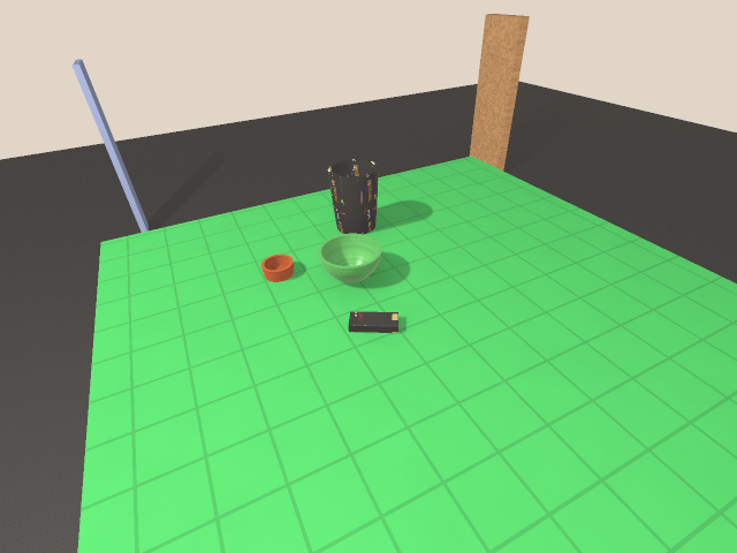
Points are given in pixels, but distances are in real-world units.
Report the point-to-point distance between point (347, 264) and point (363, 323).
Approx. 5.0 inches.

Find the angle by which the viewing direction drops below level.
Approx. 36°.

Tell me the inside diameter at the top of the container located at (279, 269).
Approx. 1.4 inches.

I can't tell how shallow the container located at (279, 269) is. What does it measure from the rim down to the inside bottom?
Approx. 0.6 inches.

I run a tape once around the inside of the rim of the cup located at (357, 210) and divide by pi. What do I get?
Approx. 2.6 inches.

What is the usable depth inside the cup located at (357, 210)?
Approx. 3.6 inches.

